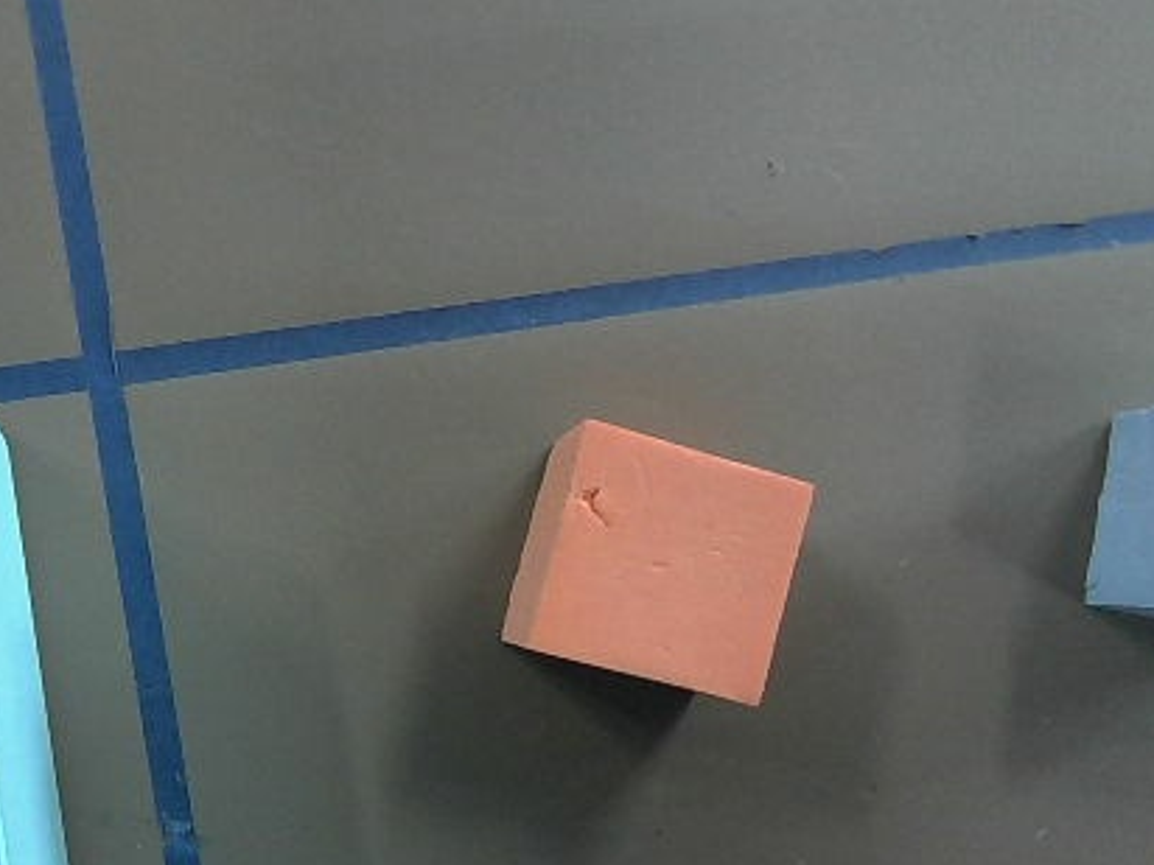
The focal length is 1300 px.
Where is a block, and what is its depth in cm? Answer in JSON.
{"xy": [662, 544], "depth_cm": 33.3}
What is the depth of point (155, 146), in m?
0.376
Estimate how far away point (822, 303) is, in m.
0.399
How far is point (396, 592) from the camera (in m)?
0.383
